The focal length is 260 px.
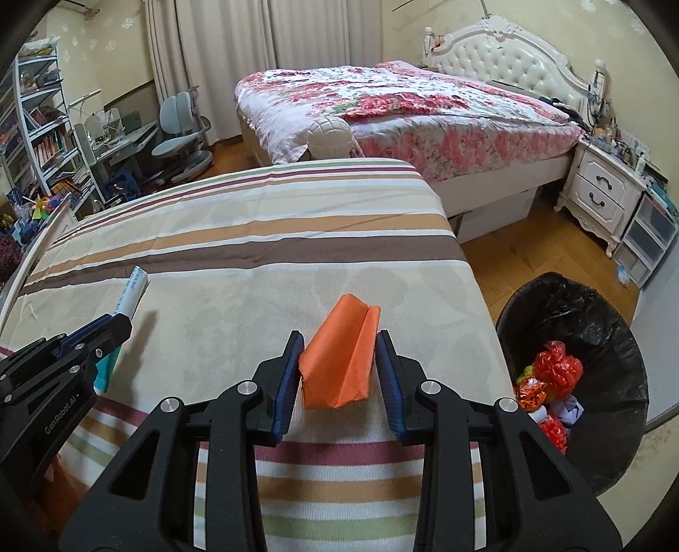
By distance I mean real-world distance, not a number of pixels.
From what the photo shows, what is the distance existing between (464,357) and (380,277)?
79mm

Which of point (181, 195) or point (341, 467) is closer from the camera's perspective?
point (341, 467)

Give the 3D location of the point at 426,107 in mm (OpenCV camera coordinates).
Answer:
(241, -467, 596)

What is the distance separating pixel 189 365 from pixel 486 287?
105.4cm

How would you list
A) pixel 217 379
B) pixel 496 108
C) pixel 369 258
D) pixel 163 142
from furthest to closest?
pixel 163 142, pixel 496 108, pixel 369 258, pixel 217 379

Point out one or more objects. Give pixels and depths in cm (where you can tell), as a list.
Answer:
- floral bed (407, 101): 58.0 cm
- black-lined trash bin (594, 322)
- round cream ball (331, 131): 43.9 cm
- white nightstand (603, 191)
- folded orange paper (341, 360): 10.7 cm
- wooden floor (543, 251): 105.0 cm

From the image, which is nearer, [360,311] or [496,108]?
[360,311]

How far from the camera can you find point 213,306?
0.170 metres

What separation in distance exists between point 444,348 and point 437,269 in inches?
2.51

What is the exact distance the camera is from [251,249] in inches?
8.18

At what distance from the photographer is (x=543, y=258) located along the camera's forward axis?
39.97 inches

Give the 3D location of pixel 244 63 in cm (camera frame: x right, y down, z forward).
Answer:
(-93.5, -205.1, 180.9)

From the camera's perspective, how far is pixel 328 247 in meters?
0.204

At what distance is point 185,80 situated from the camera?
1647 millimetres

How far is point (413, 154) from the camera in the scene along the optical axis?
60.3cm

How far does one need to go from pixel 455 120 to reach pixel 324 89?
48.5cm

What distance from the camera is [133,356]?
0.463ft

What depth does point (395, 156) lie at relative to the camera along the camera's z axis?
22.99 inches
